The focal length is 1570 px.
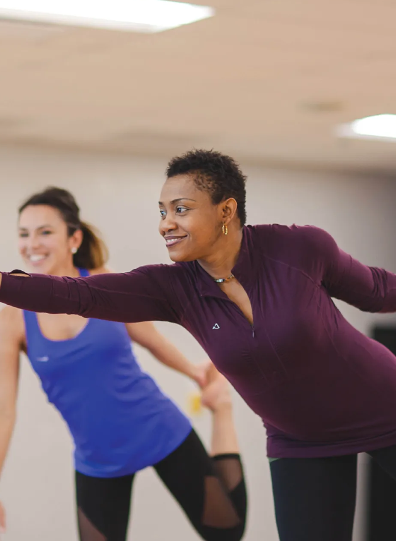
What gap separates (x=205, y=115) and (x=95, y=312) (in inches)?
140

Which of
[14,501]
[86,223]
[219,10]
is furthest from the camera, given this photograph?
[14,501]

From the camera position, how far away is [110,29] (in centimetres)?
503

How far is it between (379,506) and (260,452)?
781mm

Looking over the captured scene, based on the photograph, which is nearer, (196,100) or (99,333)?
(99,333)

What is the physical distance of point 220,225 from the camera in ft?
12.3

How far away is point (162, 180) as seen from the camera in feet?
29.2

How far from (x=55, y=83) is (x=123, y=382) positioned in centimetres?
138

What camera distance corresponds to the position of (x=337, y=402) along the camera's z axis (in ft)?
12.5

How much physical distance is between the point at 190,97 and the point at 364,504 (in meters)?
3.70

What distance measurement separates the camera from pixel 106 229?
28.2 ft

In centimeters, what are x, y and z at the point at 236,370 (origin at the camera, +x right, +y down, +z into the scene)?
(9, 24, 372)

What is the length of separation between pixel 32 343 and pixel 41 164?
2963 mm

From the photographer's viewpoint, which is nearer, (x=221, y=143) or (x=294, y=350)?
(x=294, y=350)

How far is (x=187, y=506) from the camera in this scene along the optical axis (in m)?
5.58

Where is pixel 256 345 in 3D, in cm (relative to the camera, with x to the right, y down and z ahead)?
(14, 17, 366)

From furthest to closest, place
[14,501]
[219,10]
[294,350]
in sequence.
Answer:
1. [14,501]
2. [219,10]
3. [294,350]

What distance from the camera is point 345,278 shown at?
389 centimetres

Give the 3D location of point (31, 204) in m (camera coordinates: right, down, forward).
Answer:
(-0.62, -0.25, 5.87)

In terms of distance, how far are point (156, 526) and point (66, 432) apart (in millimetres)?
809

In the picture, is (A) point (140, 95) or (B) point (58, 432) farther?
(B) point (58, 432)

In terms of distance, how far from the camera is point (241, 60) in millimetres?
5602

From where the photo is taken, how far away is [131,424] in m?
5.48
